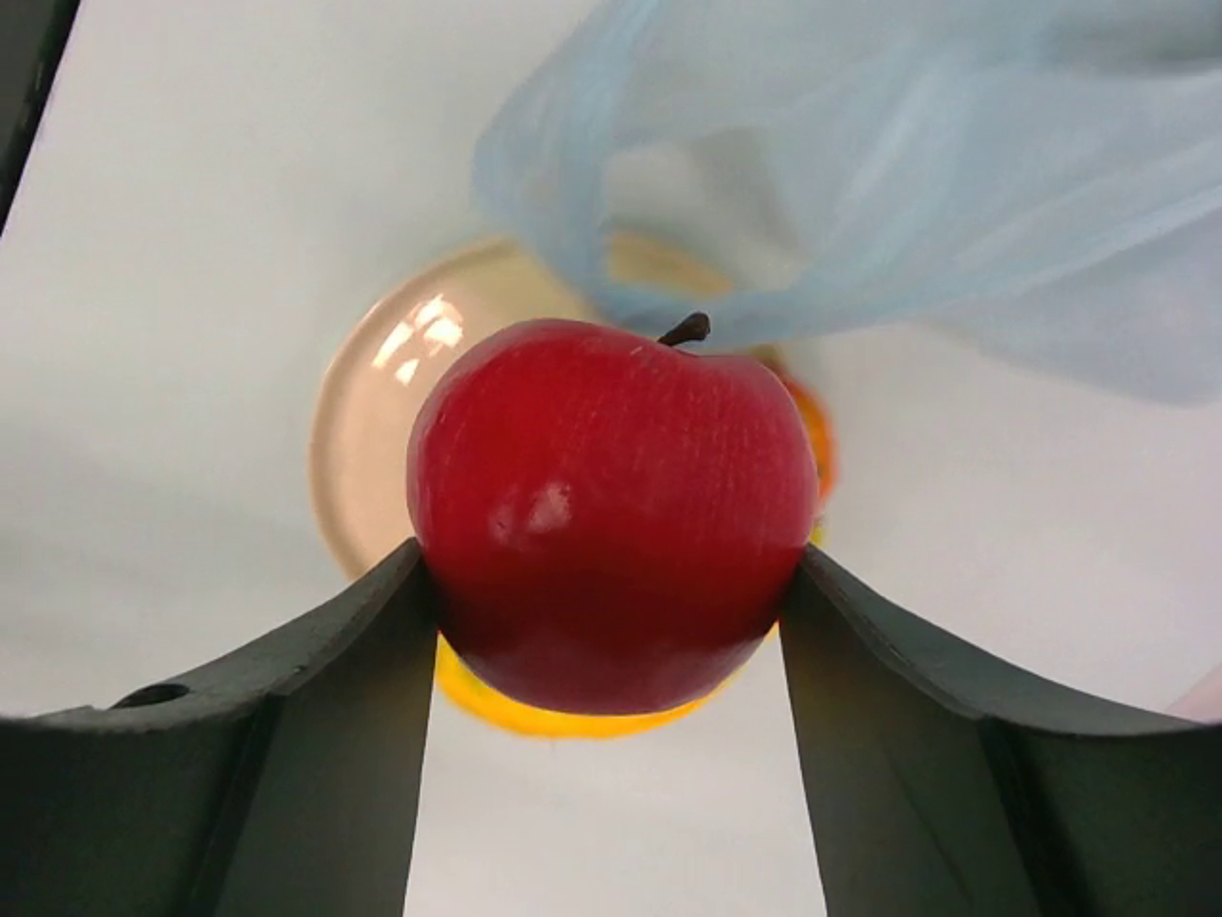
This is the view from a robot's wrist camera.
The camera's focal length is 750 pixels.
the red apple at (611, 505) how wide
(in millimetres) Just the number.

68

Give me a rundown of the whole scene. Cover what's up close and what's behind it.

A red apple with a short dark stem is held between two dark gripper fingers. Behind it, a shiny pinkish-tan plate sits on a white surface, with yellow and orange-red items partly hidden by the apple. A translucent light-blue sheet or bag covers much of the upper right.

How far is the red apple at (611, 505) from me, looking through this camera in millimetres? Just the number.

113

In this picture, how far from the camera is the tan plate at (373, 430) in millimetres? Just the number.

304

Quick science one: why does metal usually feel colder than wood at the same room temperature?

Metal conducts heat away from your skin faster than wood does.

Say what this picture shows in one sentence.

A gripper is holding a red apple above a plate on a white surface, with a thin bluish plastic-looking sheet nearby.

